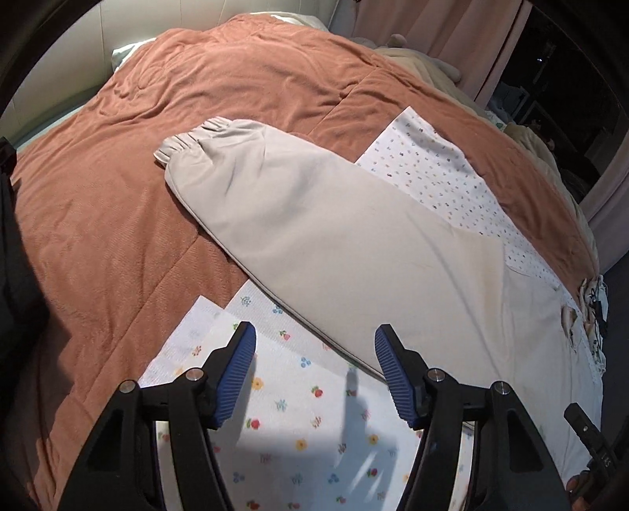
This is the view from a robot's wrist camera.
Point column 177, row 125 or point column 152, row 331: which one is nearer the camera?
The nearer one is point column 152, row 331.
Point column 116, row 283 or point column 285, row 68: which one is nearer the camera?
The nearer one is point column 116, row 283.
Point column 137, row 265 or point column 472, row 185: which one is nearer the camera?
The nearer one is point column 137, row 265.
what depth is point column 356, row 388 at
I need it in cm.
It's about 14.7 centimeters away.
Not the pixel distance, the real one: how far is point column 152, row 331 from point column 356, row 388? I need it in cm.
roughly 14.0 centimeters
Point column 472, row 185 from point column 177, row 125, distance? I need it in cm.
It comes to 54.6 centimeters.
